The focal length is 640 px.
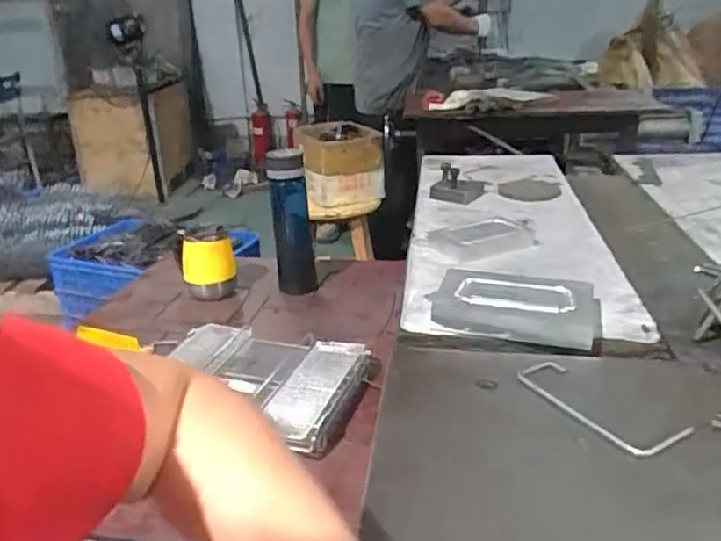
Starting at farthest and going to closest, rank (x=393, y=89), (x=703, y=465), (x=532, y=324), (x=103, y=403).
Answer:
(x=393, y=89) → (x=532, y=324) → (x=703, y=465) → (x=103, y=403)

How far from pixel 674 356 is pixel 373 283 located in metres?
0.793

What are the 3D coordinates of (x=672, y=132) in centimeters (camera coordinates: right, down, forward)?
(110.6, -49.2, 228.7)

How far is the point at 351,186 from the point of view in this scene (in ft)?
5.865

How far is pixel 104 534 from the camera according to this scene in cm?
72.4

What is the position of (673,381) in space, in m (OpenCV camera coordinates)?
(0.246, 0.087, 0.512)

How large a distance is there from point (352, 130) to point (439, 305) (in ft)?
4.654

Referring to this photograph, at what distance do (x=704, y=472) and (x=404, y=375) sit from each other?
227 mm

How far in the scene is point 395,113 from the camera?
93.94 inches

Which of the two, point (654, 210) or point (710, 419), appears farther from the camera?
point (654, 210)

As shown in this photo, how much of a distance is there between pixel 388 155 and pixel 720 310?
93.10 inches

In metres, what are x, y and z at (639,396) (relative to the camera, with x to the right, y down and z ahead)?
(0.216, 0.097, 0.502)

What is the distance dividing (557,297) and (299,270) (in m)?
0.770

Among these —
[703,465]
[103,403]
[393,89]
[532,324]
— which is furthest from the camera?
[393,89]

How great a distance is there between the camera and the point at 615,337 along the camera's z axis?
593 millimetres

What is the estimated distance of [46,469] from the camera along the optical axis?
27.0 cm

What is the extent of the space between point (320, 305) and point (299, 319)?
0.050m

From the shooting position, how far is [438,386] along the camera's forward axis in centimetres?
53.2

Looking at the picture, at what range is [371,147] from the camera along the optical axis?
5.962ft

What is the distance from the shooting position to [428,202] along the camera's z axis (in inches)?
38.80

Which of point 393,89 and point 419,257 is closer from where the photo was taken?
point 419,257

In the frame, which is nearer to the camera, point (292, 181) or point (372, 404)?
point (372, 404)

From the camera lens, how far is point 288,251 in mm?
1307
